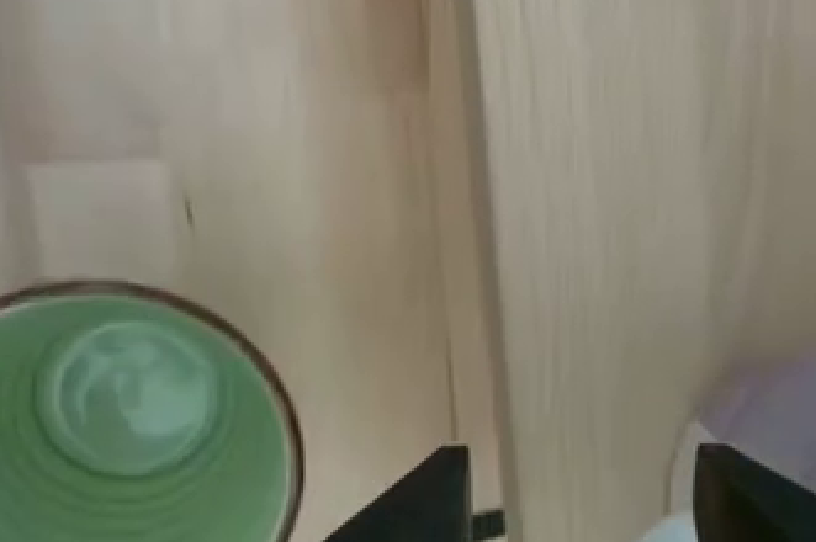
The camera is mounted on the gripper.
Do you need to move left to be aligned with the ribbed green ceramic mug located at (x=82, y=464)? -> yes
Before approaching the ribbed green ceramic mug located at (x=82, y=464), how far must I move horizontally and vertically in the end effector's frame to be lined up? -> 15.0 cm to the left; 7.2 cm down
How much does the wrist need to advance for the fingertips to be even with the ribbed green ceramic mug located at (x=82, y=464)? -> about 13.1 cm
